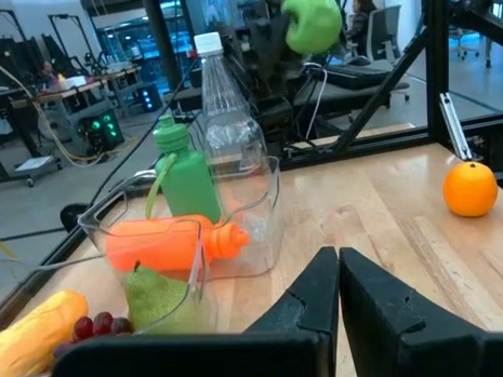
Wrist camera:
Suppose you stand behind the camera facing the same way. Which shoulder, left or right, is the pull-tab lid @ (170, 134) farther from?
right
Treating the image as a 2D array with row 0 at the bottom, is the white cap @ (209, 44) in a lower-numbered row than the pull-tab lid?
no
Would turning the camera left reduce the error in centring the pull-tab lid?
yes
